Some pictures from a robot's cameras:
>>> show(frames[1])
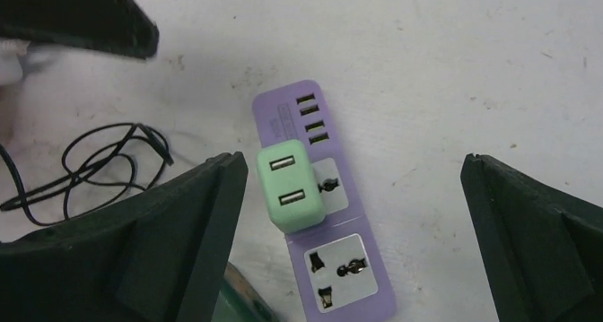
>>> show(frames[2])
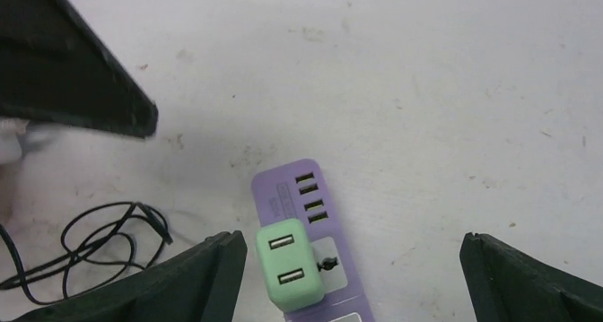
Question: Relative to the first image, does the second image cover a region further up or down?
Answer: up

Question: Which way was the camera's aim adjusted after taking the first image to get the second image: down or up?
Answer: up

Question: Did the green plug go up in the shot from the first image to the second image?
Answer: no

